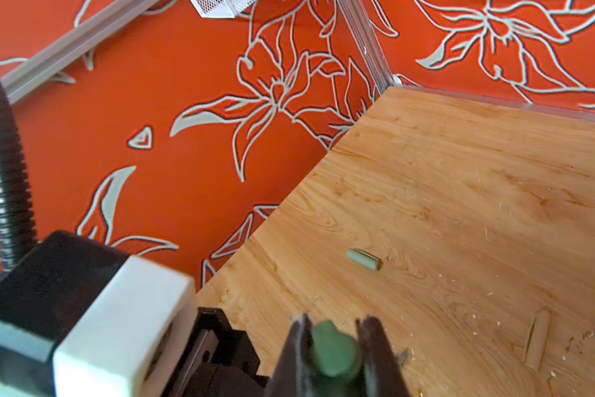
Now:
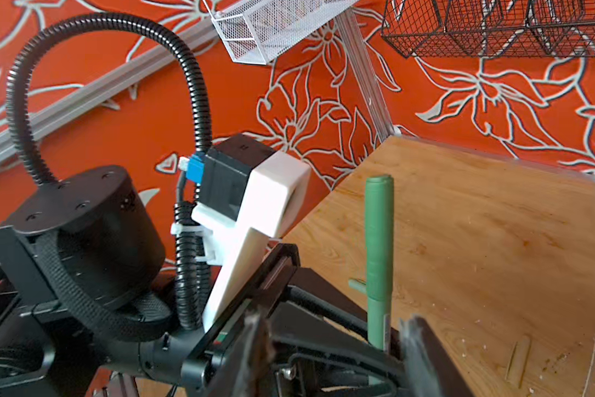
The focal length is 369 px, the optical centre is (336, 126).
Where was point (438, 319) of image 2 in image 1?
[445, 292]
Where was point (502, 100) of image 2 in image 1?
[514, 38]
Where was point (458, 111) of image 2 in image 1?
[464, 54]
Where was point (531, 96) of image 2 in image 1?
[548, 31]
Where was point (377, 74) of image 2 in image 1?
[370, 18]
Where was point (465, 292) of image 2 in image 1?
[475, 261]
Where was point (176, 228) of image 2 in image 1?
moved
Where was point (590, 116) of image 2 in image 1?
out of view
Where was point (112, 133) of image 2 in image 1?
[71, 110]
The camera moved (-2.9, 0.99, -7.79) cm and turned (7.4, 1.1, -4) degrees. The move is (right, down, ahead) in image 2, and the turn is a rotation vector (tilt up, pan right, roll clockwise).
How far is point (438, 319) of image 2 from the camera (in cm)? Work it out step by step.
In image 1: (445, 292)
Lens distortion: small, but non-square pixels can throw off triangulation
Estimated depth ≈ 51.5 cm
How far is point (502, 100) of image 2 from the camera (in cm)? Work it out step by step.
In image 1: (514, 38)
Lens distortion: small
Without the rotation = (514, 38) rotated by (-7.4, -1.1, 4) degrees = (506, 100)
Shift in x = 506 - 502 = 4 px, too small to triangulate
Estimated depth ≈ 68.8 cm
